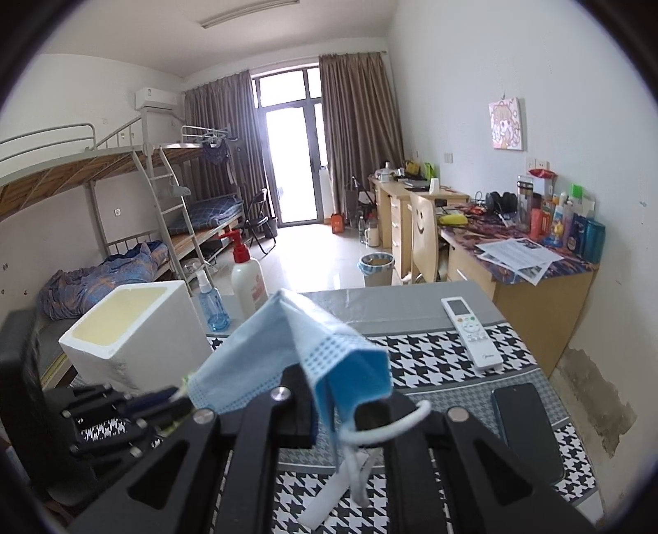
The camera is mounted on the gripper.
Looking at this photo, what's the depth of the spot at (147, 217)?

I'd estimate 262.4 centimetres.

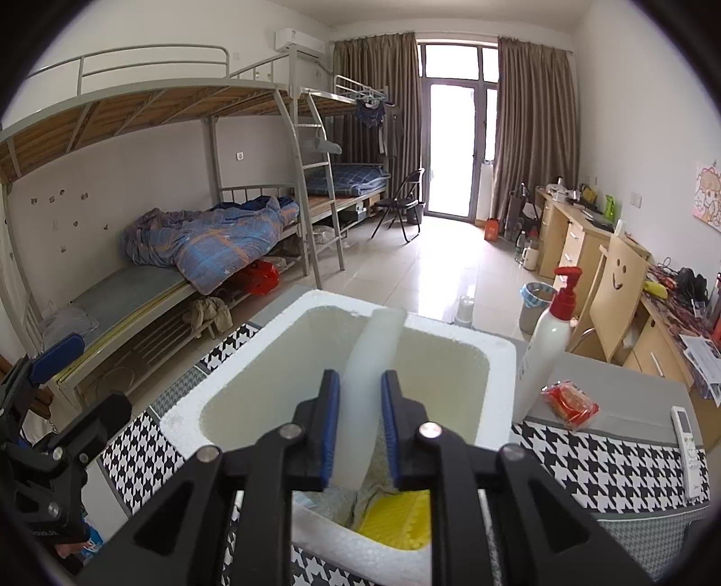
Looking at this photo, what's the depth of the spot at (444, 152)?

I'd estimate 319.1 centimetres.

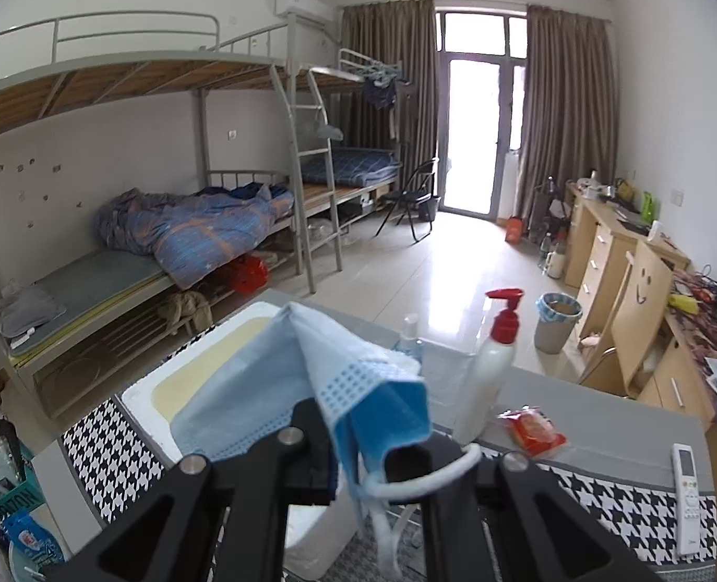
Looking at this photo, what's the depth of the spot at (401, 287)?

I'd estimate 220.5 centimetres.

